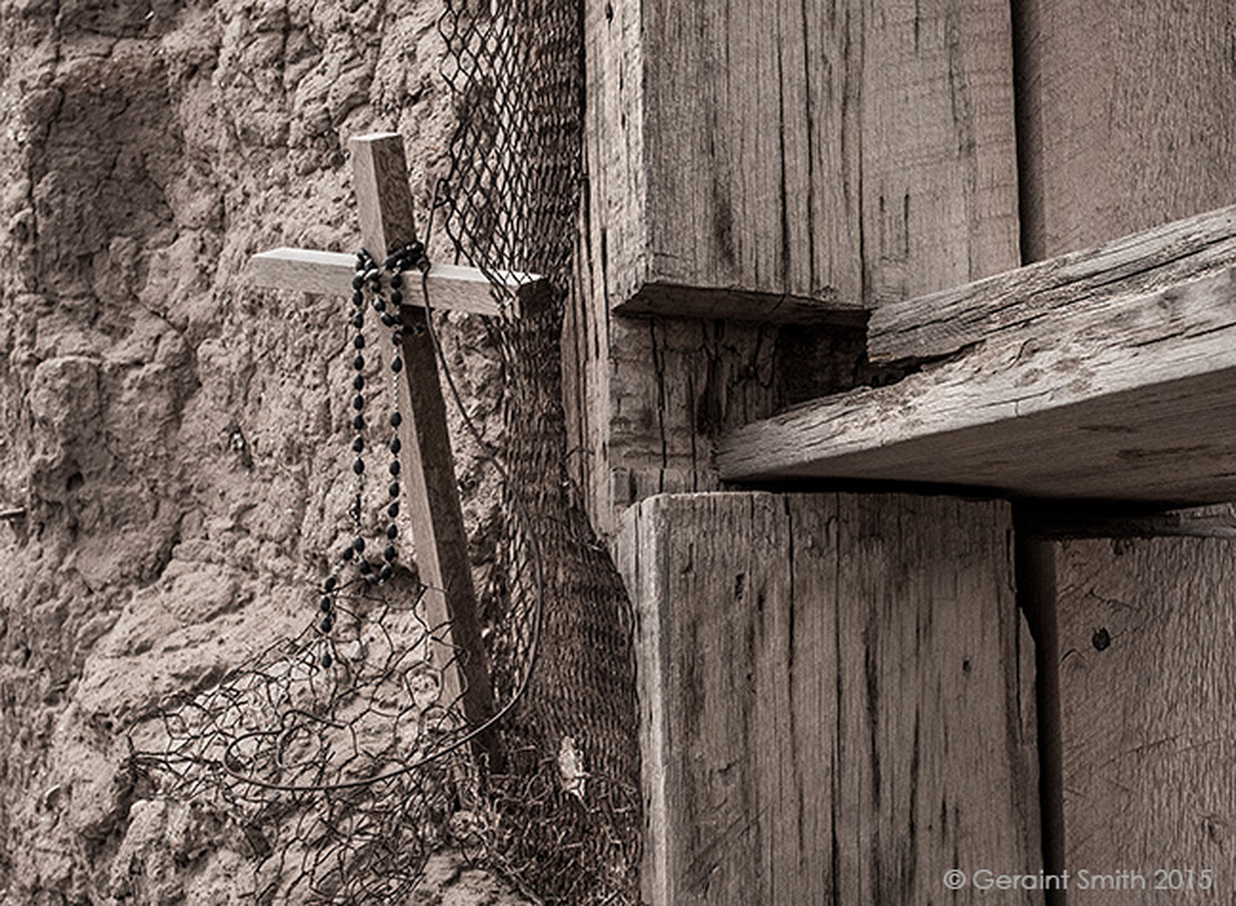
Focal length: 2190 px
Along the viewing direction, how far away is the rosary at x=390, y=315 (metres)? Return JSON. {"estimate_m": 1.2}
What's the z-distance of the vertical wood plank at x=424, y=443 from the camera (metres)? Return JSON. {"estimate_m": 1.2}
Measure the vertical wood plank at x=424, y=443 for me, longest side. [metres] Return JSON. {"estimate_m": 0.4}
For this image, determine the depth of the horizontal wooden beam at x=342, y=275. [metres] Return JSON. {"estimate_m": 1.3}
